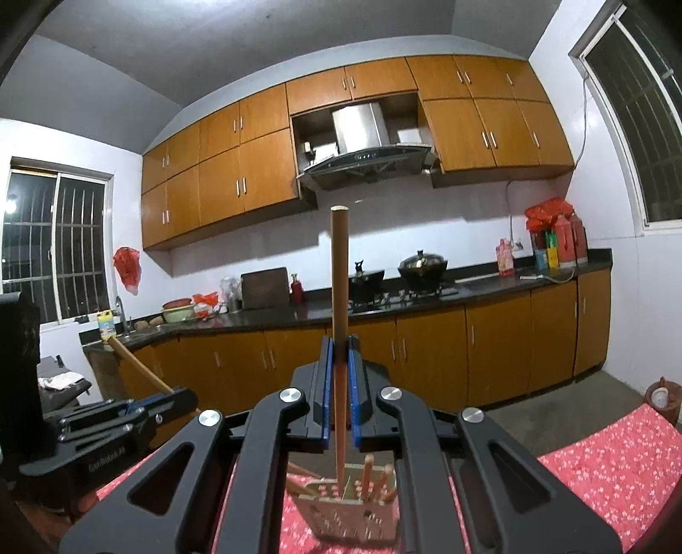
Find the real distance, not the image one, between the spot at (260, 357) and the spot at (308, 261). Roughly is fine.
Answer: About 84 cm
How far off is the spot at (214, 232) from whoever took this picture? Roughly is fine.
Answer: About 206 cm
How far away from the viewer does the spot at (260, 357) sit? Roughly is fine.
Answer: About 152 cm
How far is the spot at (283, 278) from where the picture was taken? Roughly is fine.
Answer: About 204 cm
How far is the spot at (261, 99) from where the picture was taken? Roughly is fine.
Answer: About 162 cm
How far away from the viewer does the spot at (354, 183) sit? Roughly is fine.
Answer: About 186 cm
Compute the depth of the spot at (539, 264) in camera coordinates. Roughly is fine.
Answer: About 150 cm
